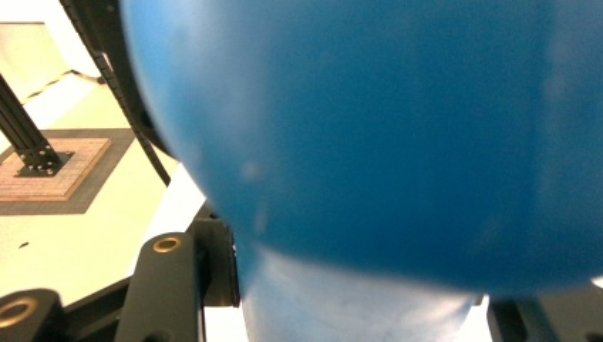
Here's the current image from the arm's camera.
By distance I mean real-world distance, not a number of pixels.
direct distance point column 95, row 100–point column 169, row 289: 8.3 feet.
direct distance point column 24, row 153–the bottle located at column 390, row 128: 6.8 feet.
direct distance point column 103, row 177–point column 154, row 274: 5.9 feet.
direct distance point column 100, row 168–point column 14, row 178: 1.3 feet.
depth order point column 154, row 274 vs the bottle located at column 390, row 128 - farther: Point column 154, row 274.
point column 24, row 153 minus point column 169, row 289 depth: 4.9 feet.
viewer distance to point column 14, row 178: 5.1 feet.
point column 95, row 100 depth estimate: 6.9 feet.
